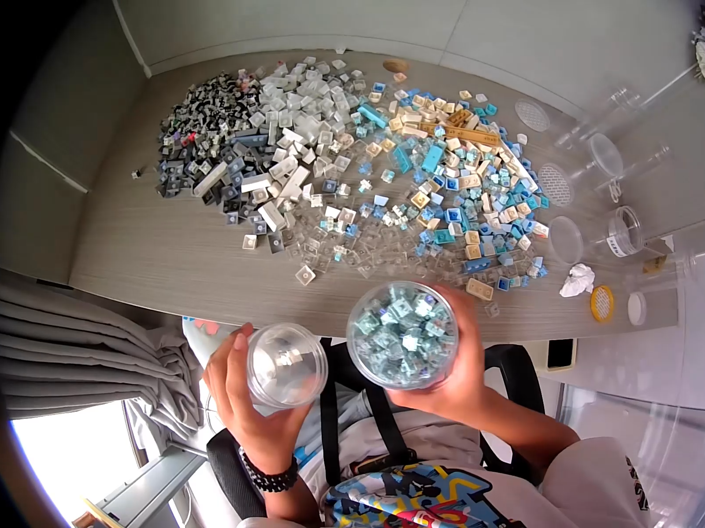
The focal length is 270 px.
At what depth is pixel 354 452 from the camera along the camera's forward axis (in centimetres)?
35.8

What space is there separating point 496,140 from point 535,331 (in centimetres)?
29.3

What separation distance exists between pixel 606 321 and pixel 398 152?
46.9 centimetres

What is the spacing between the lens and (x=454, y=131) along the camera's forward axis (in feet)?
1.110

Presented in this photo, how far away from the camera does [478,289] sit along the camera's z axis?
0.311m

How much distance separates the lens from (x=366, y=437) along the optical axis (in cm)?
37.2

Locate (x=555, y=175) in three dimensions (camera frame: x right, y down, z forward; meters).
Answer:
(0.358, -0.168, 0.368)

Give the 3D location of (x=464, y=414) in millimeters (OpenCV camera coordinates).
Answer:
(108, 154, 226)

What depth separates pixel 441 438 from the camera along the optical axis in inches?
14.70

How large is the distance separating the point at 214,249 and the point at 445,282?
303mm

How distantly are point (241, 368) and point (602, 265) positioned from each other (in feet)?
1.864

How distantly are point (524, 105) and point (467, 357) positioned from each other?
0.509 metres

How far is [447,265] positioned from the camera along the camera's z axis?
0.326m

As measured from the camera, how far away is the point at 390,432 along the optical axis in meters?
0.367

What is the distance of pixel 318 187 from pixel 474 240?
214 millimetres

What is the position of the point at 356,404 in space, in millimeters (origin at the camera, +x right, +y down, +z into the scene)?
(-1, 248, 435)

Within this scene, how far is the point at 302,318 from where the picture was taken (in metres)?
0.308

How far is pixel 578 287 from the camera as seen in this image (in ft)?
1.028
